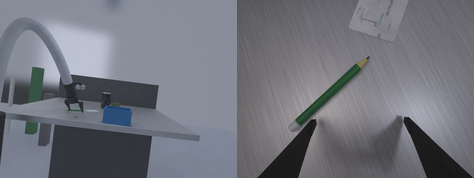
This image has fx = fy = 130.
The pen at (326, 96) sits 129 millimetres from the camera.
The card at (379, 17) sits 146 millimetres from the camera.
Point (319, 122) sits 134 millimetres from the camera.
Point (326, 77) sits 140 millimetres from the camera.
